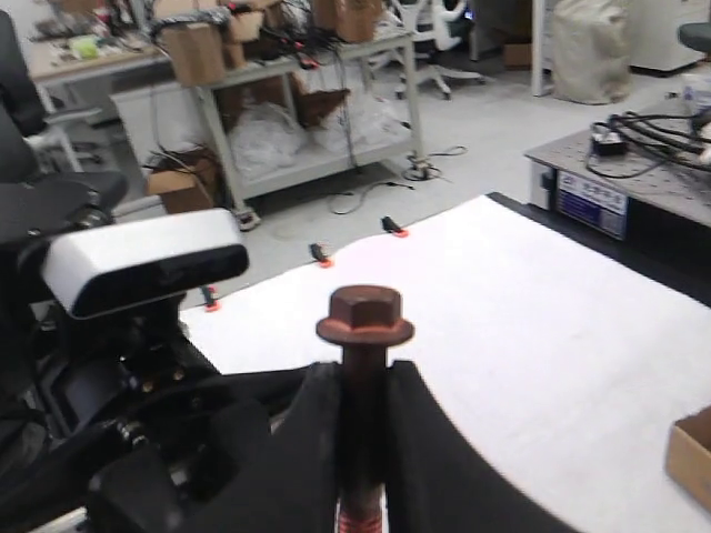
estimated depth of point x=543, y=267 - 2ft.
camera range to point x=487, y=44 - 13ft.
range to point x=619, y=19 - 10ft.
sensor-to-point x=570, y=173 distance - 3ft.
depth at point x=216, y=177 - 8ft.
distance from point x=487, y=44 to point x=216, y=177 - 8ft.
viewer distance to point x=169, y=213 - 7ft.
